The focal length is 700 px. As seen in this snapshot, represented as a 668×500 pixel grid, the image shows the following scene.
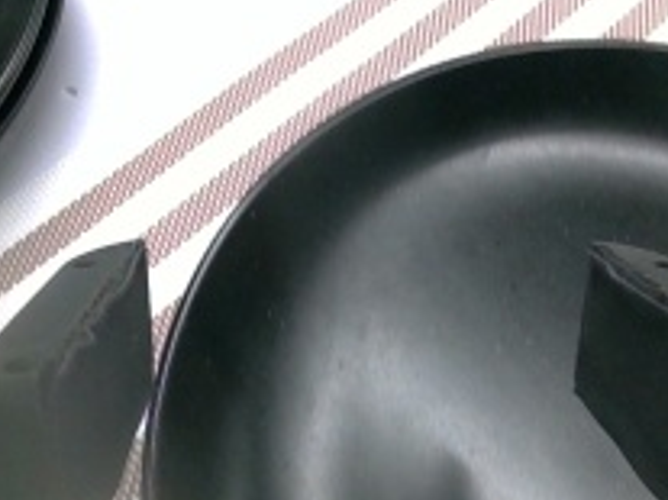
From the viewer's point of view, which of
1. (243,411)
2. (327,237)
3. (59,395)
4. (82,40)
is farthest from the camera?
(82,40)

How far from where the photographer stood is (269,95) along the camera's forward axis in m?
0.217

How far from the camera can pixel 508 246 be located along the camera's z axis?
182 mm

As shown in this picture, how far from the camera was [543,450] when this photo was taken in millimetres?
160

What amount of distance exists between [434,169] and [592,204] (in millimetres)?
42

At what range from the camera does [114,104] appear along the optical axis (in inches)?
8.53

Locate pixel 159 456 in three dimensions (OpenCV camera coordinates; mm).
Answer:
(-35, 42, 141)

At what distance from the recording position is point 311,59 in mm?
223

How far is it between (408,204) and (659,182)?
0.220 feet

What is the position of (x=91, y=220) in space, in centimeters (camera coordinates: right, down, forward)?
(-6.9, -0.8, 19.7)

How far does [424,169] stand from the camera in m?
0.186

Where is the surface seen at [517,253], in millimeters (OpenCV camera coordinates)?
(47, 1, 181)

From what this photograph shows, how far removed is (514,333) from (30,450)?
0.424 feet

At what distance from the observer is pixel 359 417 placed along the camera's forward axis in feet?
0.535

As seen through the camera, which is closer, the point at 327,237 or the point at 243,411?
the point at 243,411

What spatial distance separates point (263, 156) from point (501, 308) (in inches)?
3.20

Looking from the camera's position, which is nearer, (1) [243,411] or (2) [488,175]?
(1) [243,411]

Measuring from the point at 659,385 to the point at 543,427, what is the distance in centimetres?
8.4

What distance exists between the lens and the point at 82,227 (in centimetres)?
19.7

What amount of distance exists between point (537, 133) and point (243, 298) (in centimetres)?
9.1

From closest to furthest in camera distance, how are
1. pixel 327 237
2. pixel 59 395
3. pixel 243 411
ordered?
pixel 59 395
pixel 243 411
pixel 327 237

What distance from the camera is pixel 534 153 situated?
190mm

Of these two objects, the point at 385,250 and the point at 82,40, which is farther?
the point at 82,40
